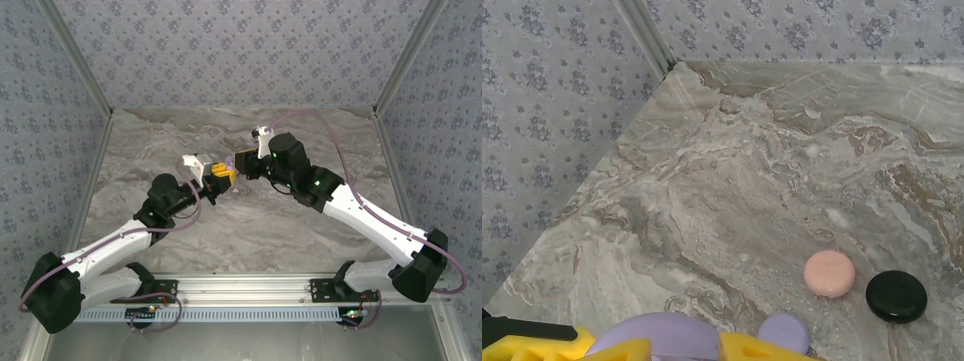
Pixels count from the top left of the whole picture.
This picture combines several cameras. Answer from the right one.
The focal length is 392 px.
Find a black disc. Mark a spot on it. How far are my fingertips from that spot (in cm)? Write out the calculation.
Where the fingertips would meet: at (684, 354), depth ≈ 9.3 cm
Black disc: at (896, 296), depth ≈ 34.6 cm
Forward = object depth - fingertip depth = 34.6 - 9.3 = 25.3 cm
Right of the fingertips ≈ 19.2 cm
Down from the fingertips ≈ 4.5 cm
Total distance = √(forward² + right² + down²) = √(25.3² + 19.2² + 4.5²) = 32.1 cm
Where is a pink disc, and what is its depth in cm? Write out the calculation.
Pixel: (828, 273)
Edges: (803, 274), (855, 274)
Apparent size = 855 - 803 = 52 px
Actual size ≈ 4.9 cm
Depth = focal length × actual size / apparent size = 392 × 4.9 / 52 = 36.9 cm
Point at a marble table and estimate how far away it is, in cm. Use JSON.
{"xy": [759, 166], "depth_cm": 53.5}
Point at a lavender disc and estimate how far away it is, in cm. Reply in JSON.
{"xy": [786, 332], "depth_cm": 37.1}
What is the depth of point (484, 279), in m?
0.680
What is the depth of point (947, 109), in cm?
45.6
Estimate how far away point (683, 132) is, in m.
0.654
